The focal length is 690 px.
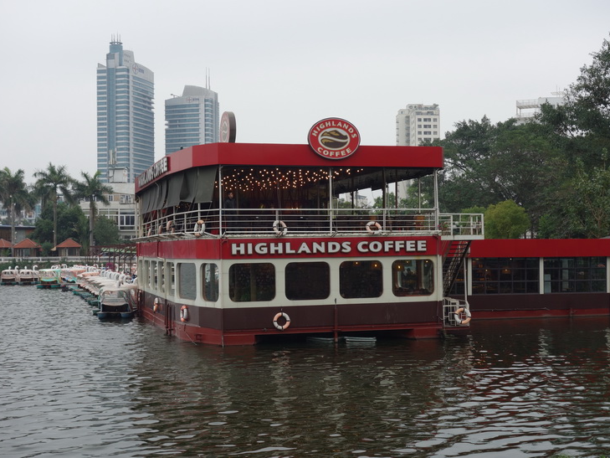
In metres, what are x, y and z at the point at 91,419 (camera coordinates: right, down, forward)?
(-6.19, 5.51, 19.78)

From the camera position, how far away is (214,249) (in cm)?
2982

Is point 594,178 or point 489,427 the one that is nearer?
point 489,427

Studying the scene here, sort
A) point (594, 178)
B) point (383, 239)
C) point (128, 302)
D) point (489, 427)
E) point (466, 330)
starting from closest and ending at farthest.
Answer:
point (489, 427) < point (383, 239) < point (466, 330) < point (128, 302) < point (594, 178)

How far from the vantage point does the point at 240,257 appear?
29657 millimetres

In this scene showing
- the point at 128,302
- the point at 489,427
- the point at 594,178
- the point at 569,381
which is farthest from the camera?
the point at 594,178

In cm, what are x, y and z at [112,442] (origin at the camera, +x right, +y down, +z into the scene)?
(-494, 548, 1751)

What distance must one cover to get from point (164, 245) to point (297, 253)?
1040 centimetres

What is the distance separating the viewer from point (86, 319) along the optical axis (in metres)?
46.9

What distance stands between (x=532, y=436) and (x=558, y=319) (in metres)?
26.1

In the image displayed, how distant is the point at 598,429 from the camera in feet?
60.8

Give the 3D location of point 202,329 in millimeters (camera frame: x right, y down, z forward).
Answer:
(-4693, 4577, 31154)

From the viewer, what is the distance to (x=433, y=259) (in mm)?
31833

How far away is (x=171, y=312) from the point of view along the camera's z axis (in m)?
35.6

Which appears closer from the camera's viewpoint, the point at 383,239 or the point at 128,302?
the point at 383,239

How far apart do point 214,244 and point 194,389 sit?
8170 mm

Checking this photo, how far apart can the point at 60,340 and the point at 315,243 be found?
15.6m

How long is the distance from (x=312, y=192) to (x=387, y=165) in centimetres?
1113

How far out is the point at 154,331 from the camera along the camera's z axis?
127 feet

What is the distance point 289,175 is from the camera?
126 ft

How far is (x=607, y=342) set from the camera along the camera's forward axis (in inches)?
1304

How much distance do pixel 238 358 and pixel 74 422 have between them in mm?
9495

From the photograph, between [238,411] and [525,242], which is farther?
[525,242]
